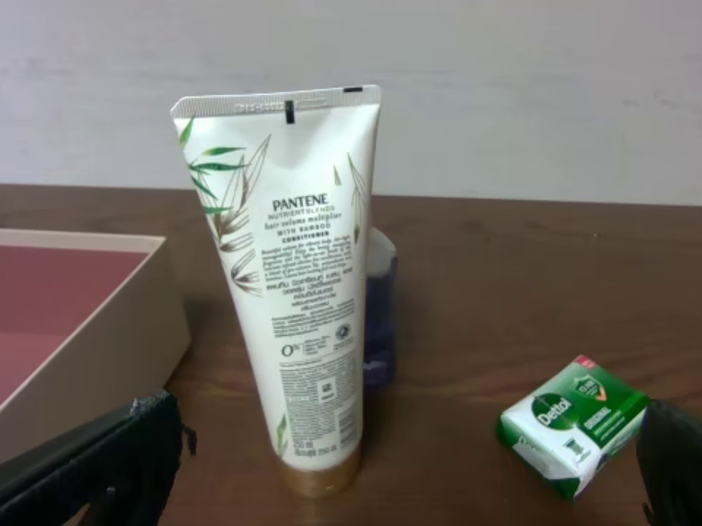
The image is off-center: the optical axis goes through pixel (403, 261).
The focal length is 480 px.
- hey, could you tell me where the Pantene tube is compared to the gripper's fingertips? i'd like x, y, z in cm, with the camera's axes being x forward, y left, z up.
= [10.0, 4.6, 2.2]
